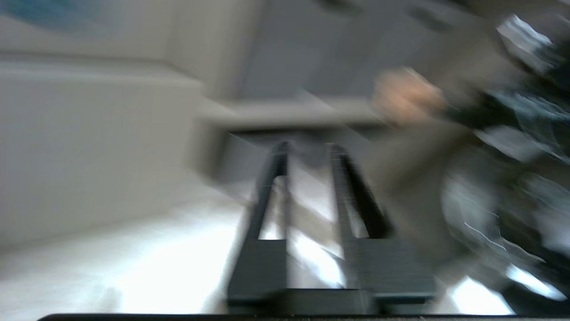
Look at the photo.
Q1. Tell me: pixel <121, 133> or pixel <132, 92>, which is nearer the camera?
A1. pixel <132, 92>

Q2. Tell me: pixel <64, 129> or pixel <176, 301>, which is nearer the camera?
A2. pixel <64, 129>

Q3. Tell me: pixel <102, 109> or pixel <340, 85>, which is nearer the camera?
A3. pixel <102, 109>

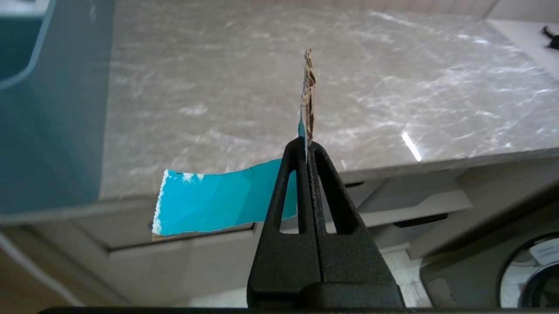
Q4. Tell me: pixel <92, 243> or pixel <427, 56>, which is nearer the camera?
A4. pixel <92, 243>

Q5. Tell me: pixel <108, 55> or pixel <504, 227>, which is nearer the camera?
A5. pixel <108, 55>

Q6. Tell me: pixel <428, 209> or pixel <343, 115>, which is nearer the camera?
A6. pixel <343, 115>

